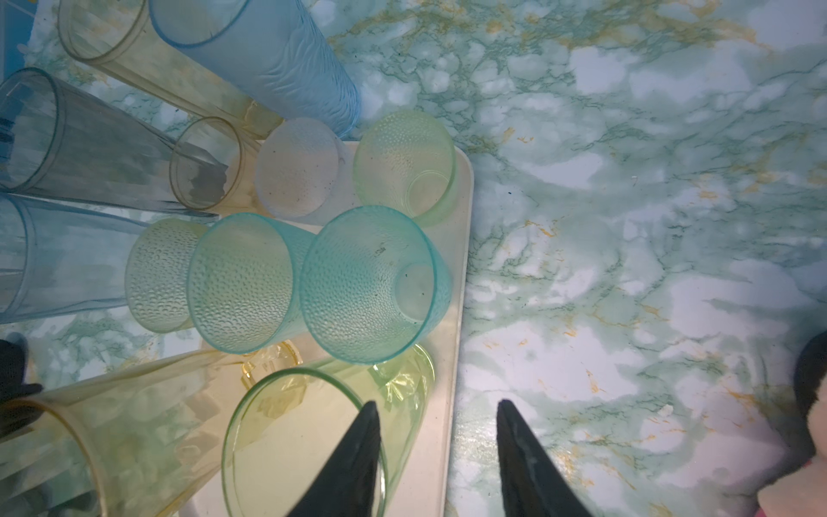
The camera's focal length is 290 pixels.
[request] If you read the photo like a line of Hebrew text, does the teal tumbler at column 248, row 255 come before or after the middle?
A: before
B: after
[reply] B: after
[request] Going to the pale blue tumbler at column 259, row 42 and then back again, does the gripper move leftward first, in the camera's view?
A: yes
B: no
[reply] A: yes
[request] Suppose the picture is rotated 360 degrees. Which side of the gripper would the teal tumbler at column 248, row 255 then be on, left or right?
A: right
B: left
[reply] B: left
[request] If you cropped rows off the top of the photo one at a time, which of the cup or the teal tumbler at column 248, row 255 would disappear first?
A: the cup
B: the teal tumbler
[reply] A: the cup
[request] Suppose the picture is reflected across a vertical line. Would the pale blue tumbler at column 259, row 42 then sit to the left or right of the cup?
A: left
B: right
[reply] B: right
